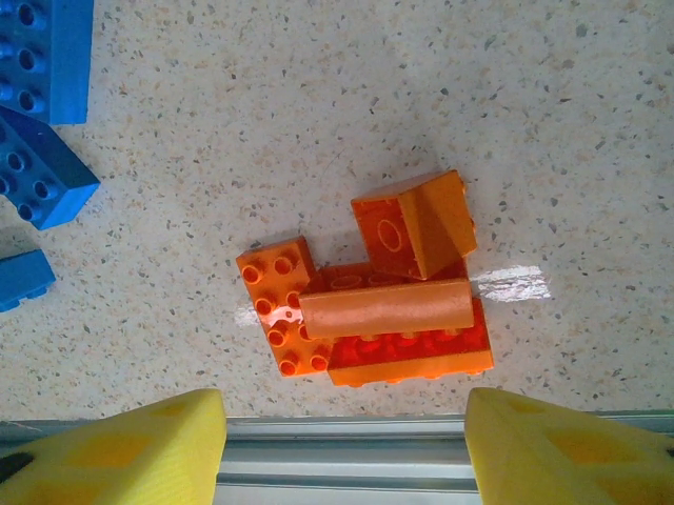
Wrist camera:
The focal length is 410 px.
[request] If a cover slid in from the right edge of the image, would the blue lego located at (45,34) be hidden after or before the orange lego located at (417,228)?
[A] before
[B] after
[reply] B
[request] Which way, right or left in the camera's view, would the blue lego located at (45,34) move if kicked on the side turned away from the bright orange plastic brick located at (394,357)?
[A] left
[B] right
[reply] B
